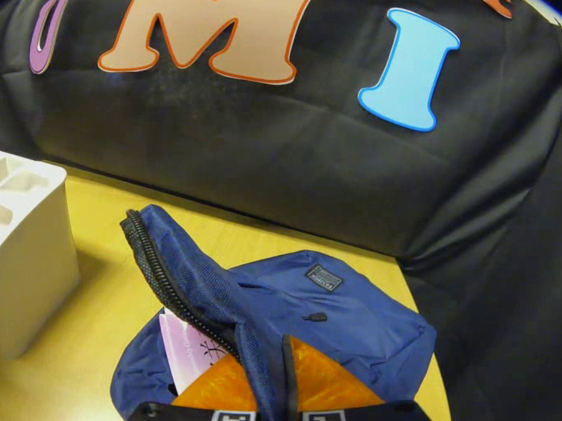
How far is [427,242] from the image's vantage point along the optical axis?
1.914ft

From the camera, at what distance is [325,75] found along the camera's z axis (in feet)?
1.342

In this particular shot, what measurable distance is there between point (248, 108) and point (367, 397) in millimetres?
487

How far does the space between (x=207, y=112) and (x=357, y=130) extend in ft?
0.928

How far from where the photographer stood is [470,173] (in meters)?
0.479

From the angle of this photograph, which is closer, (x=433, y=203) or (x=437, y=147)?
(x=437, y=147)

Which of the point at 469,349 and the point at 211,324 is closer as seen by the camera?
the point at 211,324

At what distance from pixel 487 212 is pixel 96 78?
962 millimetres

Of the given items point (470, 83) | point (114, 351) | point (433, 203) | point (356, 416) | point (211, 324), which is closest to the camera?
point (356, 416)

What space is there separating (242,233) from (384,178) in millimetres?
331

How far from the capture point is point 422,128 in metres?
0.445

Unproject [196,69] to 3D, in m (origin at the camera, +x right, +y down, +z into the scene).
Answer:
(-0.150, -0.294, 0.399)

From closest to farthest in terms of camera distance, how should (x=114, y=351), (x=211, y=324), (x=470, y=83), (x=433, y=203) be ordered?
(x=211, y=324)
(x=114, y=351)
(x=470, y=83)
(x=433, y=203)

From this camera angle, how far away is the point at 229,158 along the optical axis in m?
0.508

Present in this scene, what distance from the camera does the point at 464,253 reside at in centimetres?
57.8

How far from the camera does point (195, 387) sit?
0.253 feet

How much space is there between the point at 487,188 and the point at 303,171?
0.450 meters

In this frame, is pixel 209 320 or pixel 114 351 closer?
pixel 209 320

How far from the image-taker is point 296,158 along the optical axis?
1.642 feet

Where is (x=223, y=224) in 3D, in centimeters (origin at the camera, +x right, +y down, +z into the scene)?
(-12.9, 3.5, 58.1)

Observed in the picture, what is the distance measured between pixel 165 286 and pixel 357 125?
45.3 centimetres

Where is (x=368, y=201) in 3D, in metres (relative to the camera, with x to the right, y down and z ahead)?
(0.187, -0.024, 0.541)

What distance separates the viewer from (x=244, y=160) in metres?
0.510
